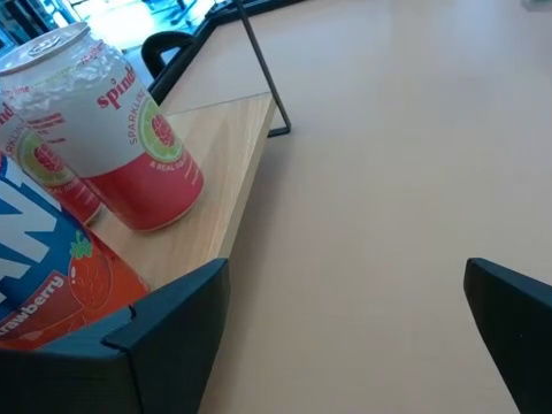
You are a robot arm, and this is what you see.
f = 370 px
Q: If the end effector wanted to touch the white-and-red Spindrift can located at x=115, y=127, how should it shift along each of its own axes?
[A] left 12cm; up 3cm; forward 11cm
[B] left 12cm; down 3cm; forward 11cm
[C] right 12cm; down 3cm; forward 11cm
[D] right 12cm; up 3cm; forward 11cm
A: A
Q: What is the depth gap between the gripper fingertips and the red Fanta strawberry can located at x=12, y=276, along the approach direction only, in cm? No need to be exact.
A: 3cm
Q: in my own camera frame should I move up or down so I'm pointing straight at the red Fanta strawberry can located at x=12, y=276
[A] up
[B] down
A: B
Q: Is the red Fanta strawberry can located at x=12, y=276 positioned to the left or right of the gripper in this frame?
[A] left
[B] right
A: A
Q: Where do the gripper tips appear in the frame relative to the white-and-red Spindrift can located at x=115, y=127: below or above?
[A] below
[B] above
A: A
